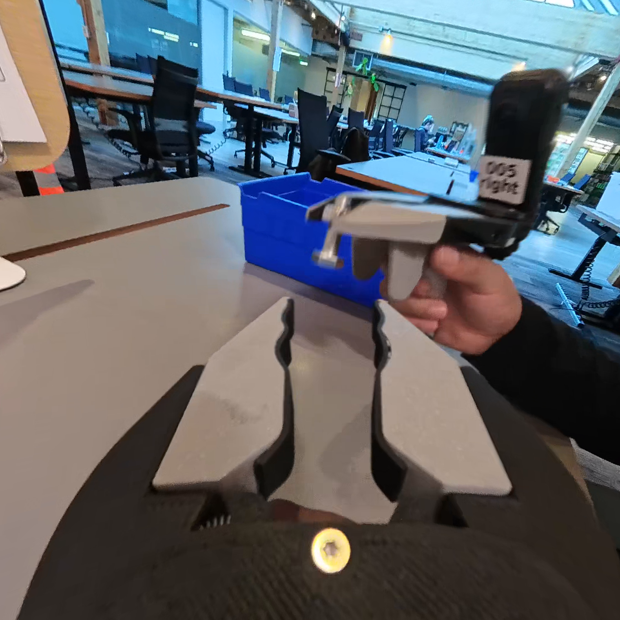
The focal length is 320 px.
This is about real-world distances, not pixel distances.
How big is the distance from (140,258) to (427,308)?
35.6 centimetres

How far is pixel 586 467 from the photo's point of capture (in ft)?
3.893

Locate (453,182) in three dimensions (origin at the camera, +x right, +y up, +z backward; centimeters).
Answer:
(105.8, 92.5, -229.6)

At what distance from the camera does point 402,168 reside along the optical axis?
2253 mm

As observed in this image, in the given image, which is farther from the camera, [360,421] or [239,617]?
[360,421]

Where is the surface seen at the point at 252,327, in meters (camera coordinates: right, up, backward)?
(-0.019, -0.007, -0.112)

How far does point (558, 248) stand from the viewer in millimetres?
4376

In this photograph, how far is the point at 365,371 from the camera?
306 millimetres

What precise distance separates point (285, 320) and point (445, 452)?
7.1 centimetres

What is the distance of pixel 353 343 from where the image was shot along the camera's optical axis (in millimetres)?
341

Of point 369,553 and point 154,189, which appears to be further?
point 154,189

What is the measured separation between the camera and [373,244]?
224 mm

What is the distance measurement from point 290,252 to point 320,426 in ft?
0.811

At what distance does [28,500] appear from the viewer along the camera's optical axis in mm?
174

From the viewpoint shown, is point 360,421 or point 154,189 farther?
point 154,189

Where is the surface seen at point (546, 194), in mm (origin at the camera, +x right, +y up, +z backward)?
(3681, 1782, -4736)

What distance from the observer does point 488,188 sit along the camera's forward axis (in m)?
0.243

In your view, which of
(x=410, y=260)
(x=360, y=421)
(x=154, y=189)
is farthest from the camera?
(x=154, y=189)

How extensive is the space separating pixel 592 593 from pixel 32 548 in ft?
0.726

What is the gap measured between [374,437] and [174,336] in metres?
0.273

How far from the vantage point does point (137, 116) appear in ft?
8.444

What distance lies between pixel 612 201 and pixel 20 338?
405.0 centimetres

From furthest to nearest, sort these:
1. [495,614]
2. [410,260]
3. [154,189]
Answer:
[154,189]
[410,260]
[495,614]
